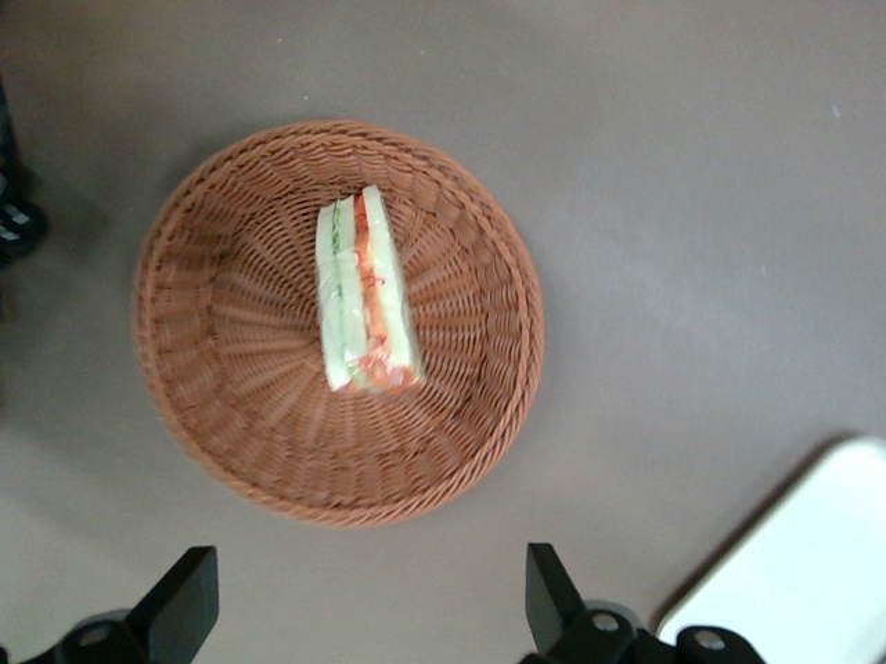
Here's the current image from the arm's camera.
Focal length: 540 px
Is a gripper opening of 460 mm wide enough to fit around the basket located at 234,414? Yes
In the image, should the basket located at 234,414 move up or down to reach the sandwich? Up
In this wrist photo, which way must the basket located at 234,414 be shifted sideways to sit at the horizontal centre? Right
